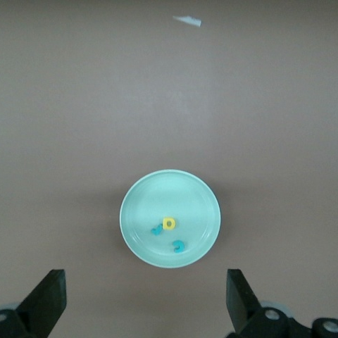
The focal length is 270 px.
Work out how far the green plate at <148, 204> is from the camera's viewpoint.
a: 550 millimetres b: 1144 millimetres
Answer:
a
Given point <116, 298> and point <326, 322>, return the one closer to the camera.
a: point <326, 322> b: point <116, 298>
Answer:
a
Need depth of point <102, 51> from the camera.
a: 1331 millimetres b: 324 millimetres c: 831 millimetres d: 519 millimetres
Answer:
d
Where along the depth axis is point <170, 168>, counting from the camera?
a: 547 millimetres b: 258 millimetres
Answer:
a
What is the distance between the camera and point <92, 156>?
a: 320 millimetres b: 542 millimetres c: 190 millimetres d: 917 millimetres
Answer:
b
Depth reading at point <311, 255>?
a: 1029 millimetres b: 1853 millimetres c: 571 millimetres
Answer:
c
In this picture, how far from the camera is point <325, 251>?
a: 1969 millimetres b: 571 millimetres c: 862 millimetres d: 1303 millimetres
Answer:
b
